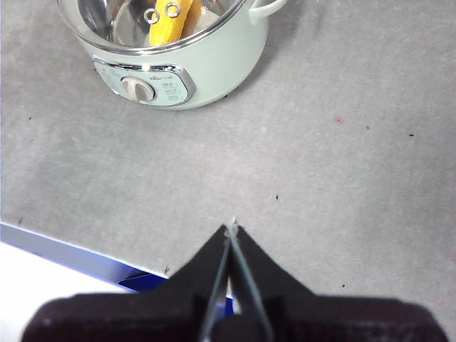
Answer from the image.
<question>Before I do anything, I need to know how wide the knob is. (in centimetres) Tell me briefly.</question>
<answer>3.6 cm wide.</answer>
<question>What's the camera depth reading for the pot? (in centimetres) Tell me briefly.</question>
<answer>About 36.4 cm.</answer>
